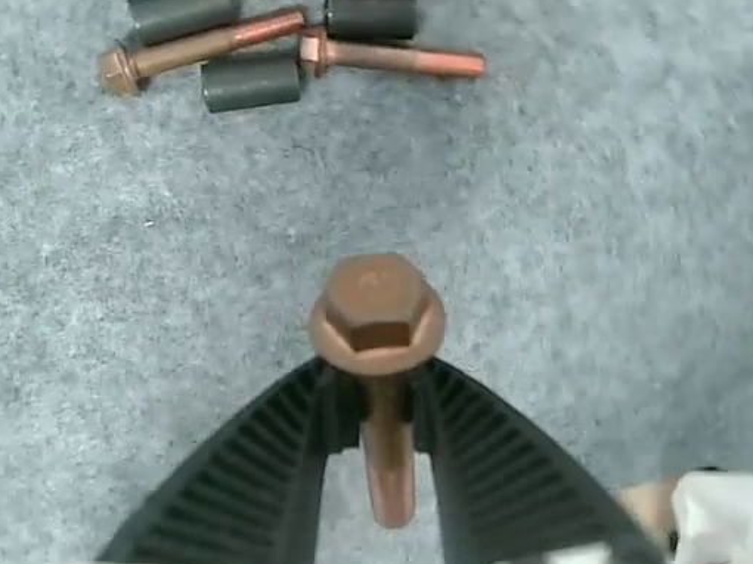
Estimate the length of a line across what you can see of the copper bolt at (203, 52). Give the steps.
Actual size ≈ 7.2 cm
Edge pixels: (101, 75), (299, 32)
Size in pixels = √((299 − 101)² + (75 − 32)²) = 203 px
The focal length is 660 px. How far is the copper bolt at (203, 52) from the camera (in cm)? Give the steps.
Depth = focal length × actual size ÷ size in pixels = 660 × 7.2 ÷ 203 = 23.4 cm
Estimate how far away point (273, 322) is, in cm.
26.1
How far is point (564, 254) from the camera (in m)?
0.287
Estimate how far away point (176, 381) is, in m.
0.254
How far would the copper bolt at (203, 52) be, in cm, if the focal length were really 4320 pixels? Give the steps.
Depth = focal length × actual size ÷ size in pixels = 4320 × 7.2 ÷ 203 = 153.2 cm
